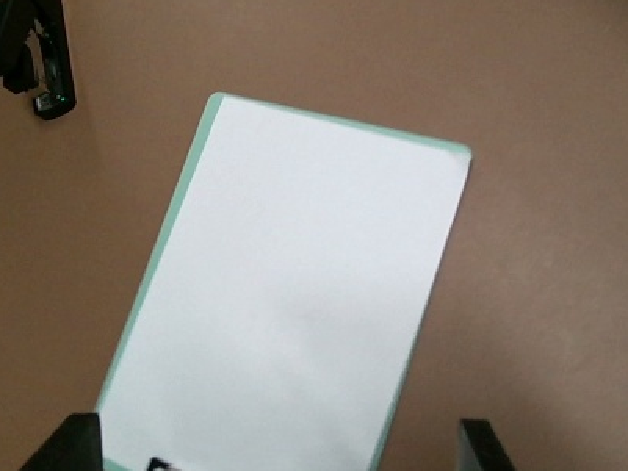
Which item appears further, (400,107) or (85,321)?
(85,321)

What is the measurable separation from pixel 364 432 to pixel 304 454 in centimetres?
4.5

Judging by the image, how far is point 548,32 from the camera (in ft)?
1.374

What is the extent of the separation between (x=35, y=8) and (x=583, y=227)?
1.639ft

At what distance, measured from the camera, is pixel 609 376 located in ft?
1.204

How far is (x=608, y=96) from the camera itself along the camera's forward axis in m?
0.397

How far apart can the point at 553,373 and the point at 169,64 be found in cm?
39.0

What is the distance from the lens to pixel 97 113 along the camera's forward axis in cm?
54.0

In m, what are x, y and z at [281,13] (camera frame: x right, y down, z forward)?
(-0.027, -0.185, 0.496)

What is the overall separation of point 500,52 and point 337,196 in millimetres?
157

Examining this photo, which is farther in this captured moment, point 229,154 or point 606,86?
point 229,154

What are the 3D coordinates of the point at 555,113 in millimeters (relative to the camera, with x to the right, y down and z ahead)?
(165, -84, 407)

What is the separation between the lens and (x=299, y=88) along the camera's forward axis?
0.476m

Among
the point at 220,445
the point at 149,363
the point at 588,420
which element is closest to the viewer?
the point at 588,420

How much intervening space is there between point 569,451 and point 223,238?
0.915 ft

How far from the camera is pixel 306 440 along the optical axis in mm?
420

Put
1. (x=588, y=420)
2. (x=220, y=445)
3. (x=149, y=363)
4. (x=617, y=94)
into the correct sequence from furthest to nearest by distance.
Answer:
(x=149, y=363)
(x=220, y=445)
(x=617, y=94)
(x=588, y=420)

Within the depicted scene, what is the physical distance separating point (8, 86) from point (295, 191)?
267 mm

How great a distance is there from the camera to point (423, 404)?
40.1 centimetres

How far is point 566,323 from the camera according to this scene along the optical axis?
0.380 metres

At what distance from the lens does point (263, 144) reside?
0.476 m

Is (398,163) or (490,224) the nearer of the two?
(490,224)

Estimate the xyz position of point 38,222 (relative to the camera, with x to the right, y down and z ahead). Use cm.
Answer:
(-24.4, -1.1, 53.8)
